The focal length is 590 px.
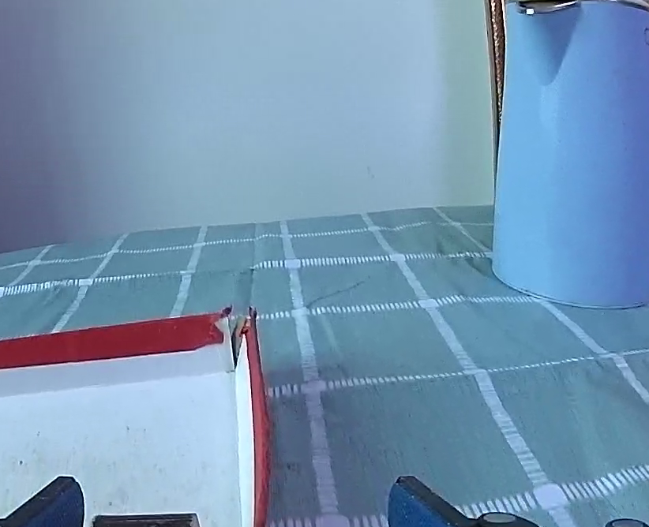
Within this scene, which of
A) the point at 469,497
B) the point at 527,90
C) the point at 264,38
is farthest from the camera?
the point at 264,38

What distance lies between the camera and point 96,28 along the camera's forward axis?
42.93 inches

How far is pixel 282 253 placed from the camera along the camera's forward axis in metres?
0.54

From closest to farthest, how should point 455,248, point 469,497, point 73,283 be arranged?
point 469,497 < point 73,283 < point 455,248

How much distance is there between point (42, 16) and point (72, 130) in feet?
0.89

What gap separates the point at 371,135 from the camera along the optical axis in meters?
1.09

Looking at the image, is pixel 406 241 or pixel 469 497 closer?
pixel 469 497

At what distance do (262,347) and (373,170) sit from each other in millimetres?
794

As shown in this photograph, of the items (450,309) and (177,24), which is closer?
(450,309)

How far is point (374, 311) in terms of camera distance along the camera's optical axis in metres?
0.41

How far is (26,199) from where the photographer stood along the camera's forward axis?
1.23 metres

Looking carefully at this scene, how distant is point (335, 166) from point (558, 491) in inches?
37.06

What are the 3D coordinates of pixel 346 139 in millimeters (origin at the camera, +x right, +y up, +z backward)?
(44, 234, -1098)

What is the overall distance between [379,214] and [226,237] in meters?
0.18

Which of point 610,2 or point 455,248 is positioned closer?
point 610,2

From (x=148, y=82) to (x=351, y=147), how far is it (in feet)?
1.39

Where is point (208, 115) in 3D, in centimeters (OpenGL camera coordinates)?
(-21.8, 29.4, -112.0)

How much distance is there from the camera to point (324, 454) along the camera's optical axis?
254mm

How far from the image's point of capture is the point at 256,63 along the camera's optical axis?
1.08 metres

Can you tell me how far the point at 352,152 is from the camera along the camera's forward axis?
1.10 m

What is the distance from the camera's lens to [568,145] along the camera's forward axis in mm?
393

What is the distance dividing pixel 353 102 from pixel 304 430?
2.922 ft

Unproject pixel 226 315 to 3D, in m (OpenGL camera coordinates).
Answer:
(-0.053, -0.028, -0.318)
